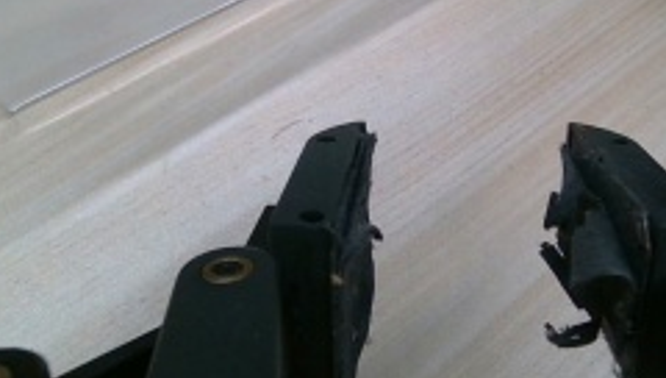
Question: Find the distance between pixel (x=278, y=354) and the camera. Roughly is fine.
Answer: 6 cm

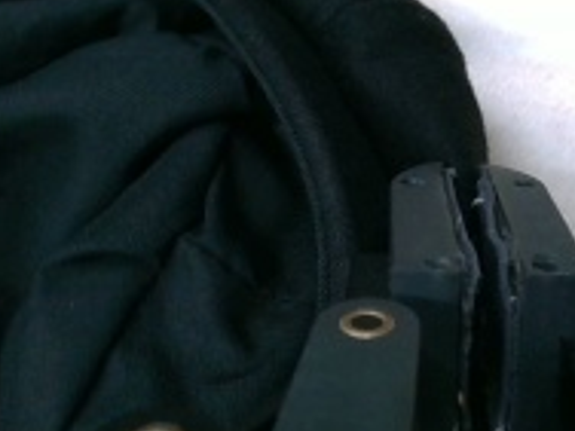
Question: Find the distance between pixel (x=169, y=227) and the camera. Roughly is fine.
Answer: 15 cm

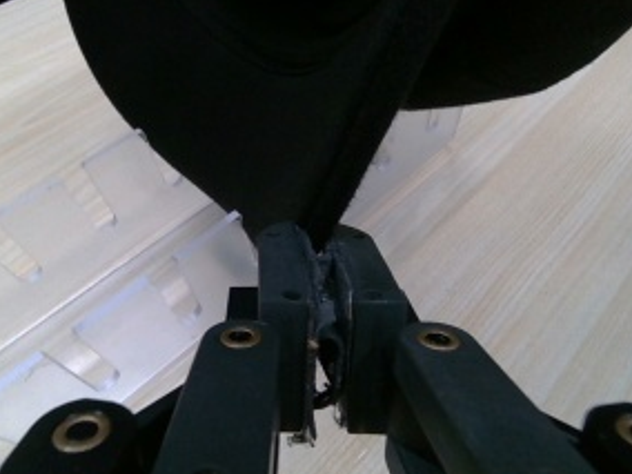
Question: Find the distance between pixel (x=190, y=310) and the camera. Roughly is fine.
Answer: 18 cm

